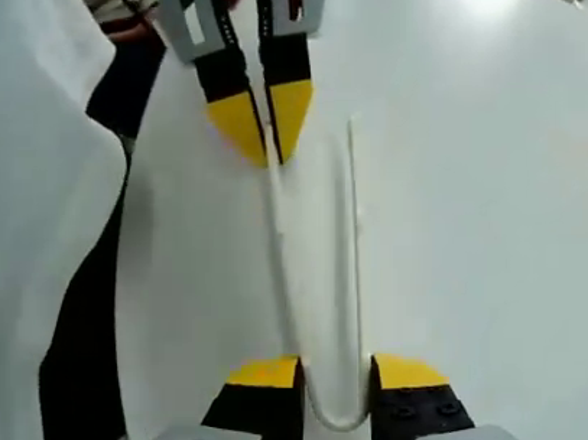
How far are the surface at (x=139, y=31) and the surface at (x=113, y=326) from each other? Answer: 739 mm.
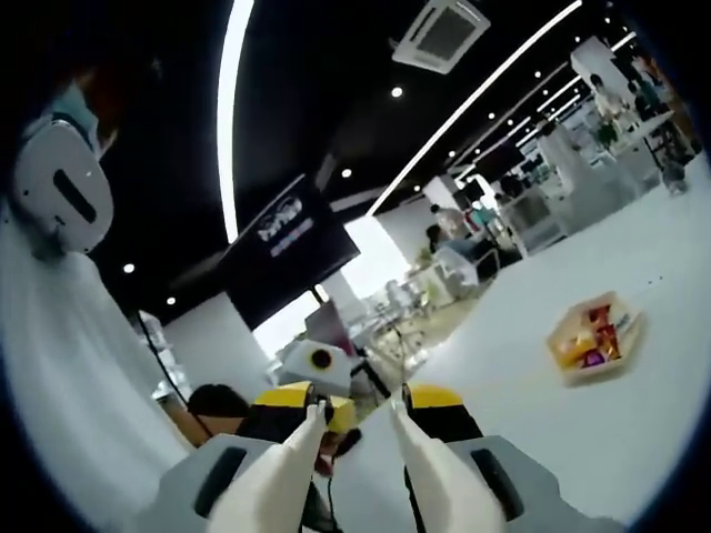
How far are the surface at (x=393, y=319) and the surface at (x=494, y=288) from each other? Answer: 2543 mm.
